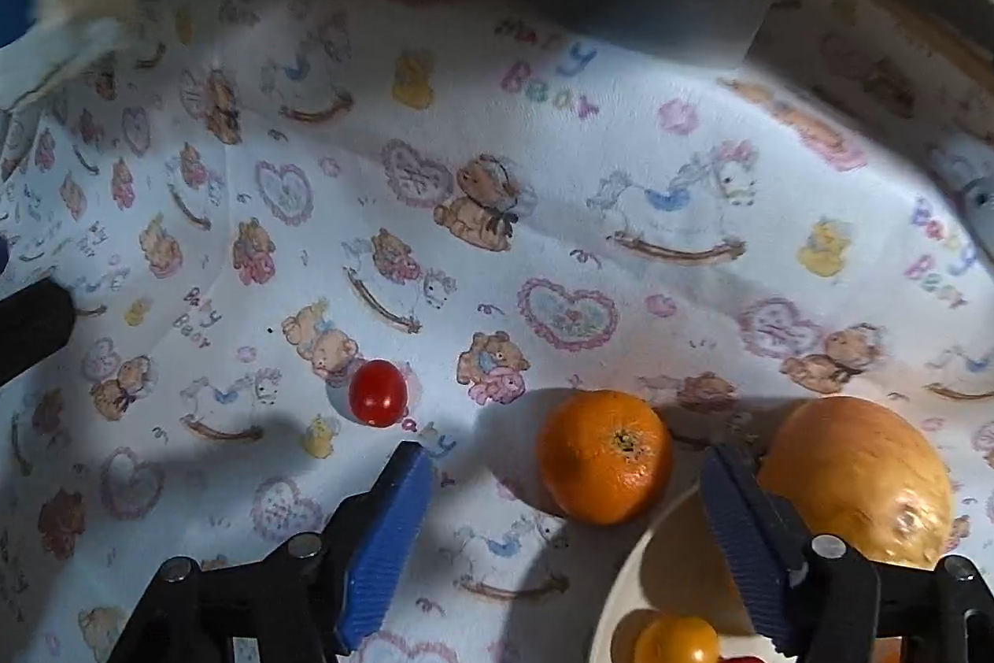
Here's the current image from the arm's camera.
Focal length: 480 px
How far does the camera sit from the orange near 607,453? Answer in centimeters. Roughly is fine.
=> 16 cm
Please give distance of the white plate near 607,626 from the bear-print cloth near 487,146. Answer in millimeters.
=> 150 mm
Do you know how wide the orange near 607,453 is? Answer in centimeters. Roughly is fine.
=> 5 cm
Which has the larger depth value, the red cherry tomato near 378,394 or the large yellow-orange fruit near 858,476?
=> the red cherry tomato
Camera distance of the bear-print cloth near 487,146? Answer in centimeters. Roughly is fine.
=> 14 cm
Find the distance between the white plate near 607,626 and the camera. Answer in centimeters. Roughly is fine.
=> 13 cm
